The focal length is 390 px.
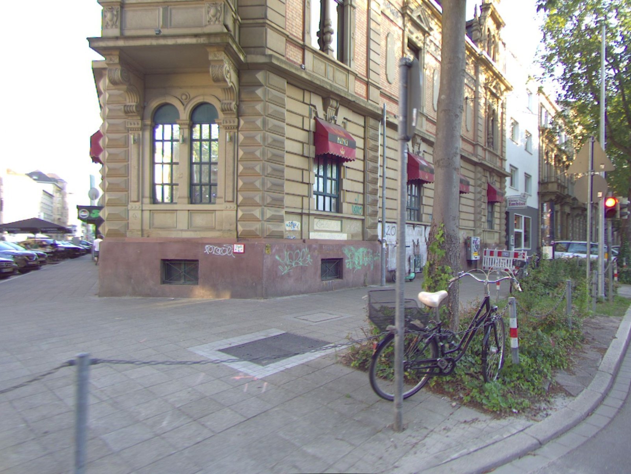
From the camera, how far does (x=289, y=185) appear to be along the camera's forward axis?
9447mm

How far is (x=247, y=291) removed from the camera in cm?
859

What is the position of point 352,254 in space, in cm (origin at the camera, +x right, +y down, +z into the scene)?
(105, 47, 1099)

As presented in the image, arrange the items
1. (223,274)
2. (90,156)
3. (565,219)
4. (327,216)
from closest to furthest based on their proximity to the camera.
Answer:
(223,274), (327,216), (90,156), (565,219)

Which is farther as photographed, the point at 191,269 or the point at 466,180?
the point at 466,180

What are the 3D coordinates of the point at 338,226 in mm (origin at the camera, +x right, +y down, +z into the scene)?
(644, -288, 10838)

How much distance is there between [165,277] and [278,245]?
8.74 ft

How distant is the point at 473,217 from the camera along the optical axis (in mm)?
18384

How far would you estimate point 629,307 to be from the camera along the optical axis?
8.69 m

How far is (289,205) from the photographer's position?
30.9ft

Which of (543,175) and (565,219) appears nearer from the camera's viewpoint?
(543,175)

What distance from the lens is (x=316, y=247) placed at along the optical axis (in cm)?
990

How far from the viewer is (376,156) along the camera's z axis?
472 inches

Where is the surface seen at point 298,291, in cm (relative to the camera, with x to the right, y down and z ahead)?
(-40, 126, 940)

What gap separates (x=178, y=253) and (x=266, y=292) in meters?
2.15

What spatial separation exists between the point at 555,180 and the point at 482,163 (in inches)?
518

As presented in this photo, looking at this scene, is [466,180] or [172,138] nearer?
[172,138]

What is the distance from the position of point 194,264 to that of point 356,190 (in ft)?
16.4

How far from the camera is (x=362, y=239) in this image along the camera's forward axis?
37.7 feet

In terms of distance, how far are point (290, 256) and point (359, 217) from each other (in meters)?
3.24

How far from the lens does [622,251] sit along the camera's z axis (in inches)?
635

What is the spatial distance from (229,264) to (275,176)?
2165 millimetres

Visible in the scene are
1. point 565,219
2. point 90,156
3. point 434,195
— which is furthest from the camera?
point 565,219
